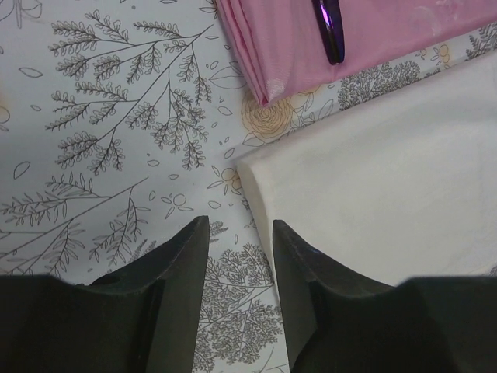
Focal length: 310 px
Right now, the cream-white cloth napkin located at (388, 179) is 6.9 inches from the gripper tips.
